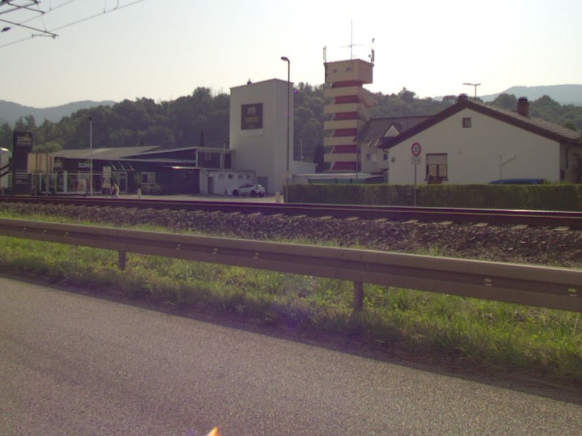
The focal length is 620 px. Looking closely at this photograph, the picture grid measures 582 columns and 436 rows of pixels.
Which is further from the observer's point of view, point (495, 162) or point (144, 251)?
point (495, 162)

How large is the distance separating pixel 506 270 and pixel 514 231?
7.11 feet

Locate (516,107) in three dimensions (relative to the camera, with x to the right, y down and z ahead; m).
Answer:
(13.81, -6.65, 38.15)

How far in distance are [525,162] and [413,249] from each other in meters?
23.4

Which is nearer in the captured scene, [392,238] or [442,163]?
[392,238]

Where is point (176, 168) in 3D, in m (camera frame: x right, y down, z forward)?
(-14.28, -6.05, 75.90)

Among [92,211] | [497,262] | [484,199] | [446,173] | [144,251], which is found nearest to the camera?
[144,251]

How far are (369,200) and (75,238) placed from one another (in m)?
21.3

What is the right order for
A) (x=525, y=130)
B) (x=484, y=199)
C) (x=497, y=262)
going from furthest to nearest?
1. (x=525, y=130)
2. (x=484, y=199)
3. (x=497, y=262)

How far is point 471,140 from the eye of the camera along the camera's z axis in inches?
1280

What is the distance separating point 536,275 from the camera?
789 centimetres

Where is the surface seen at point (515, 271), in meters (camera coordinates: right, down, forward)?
(2.93, 0.67, 8.32)

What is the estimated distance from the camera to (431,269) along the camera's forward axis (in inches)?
333

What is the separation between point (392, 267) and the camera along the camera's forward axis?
8.79 metres

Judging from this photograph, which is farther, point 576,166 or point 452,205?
point 576,166

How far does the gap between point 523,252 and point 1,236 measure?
675 centimetres

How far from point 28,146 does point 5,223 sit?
1973 inches

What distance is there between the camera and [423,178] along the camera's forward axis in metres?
34.3

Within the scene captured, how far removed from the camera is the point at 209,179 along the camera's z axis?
2955 inches

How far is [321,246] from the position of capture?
10887 mm

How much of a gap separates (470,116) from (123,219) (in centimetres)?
2259

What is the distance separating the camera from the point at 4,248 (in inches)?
254

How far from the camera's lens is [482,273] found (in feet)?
25.9
